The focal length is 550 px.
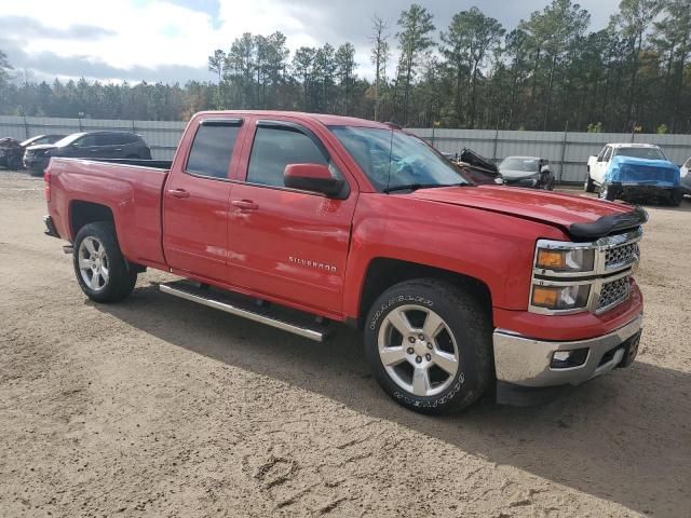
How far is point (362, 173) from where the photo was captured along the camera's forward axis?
3.82m

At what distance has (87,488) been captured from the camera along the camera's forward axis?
2.75 m

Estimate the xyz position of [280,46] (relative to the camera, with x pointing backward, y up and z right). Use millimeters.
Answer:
(-72250, 27975, -8613)

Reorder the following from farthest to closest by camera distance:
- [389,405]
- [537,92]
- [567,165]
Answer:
[537,92] > [567,165] > [389,405]

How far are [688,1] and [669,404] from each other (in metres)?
59.5

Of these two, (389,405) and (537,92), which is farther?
(537,92)

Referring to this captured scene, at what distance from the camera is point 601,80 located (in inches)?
2329

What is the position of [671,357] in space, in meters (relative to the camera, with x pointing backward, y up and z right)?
(-4.68, -0.84, 2.78)

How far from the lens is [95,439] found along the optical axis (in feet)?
10.5

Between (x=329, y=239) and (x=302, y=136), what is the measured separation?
2.99ft

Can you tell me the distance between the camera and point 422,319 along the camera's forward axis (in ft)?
11.8

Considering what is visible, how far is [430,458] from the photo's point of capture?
3098mm

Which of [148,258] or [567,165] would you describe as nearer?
[148,258]

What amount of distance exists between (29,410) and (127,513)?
1.37 metres

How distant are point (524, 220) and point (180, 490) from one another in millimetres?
2339

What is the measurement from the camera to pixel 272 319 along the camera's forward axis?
4117mm

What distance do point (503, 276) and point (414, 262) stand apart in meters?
0.61

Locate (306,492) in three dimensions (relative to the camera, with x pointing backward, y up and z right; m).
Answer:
(-2.75, -1.17, -0.20)

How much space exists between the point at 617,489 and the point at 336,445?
1.51m

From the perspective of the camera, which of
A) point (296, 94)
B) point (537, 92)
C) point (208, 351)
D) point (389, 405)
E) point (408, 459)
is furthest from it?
point (296, 94)

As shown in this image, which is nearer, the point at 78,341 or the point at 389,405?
the point at 389,405

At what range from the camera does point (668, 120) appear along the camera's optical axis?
183 ft

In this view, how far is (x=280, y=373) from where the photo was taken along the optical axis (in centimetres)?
414
